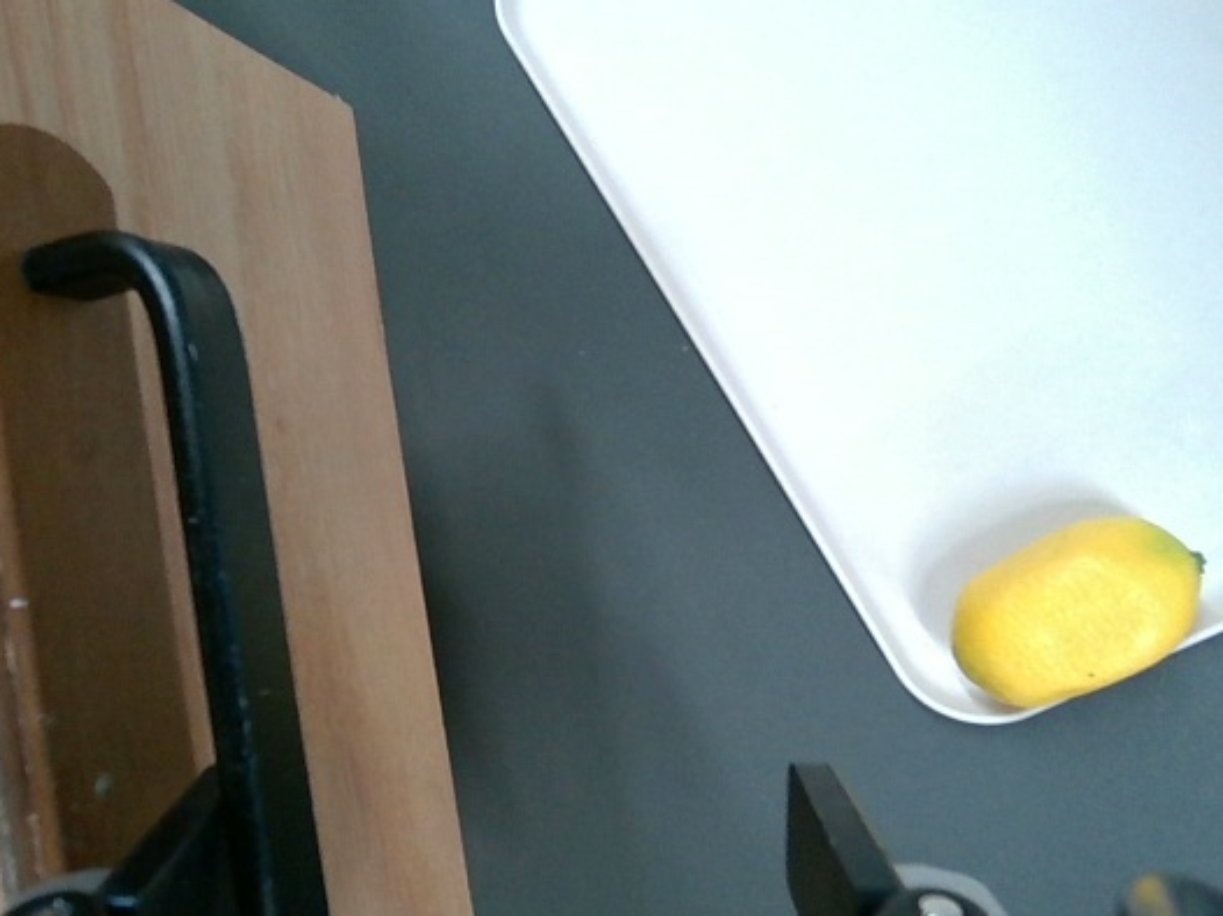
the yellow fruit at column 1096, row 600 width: 50 mm
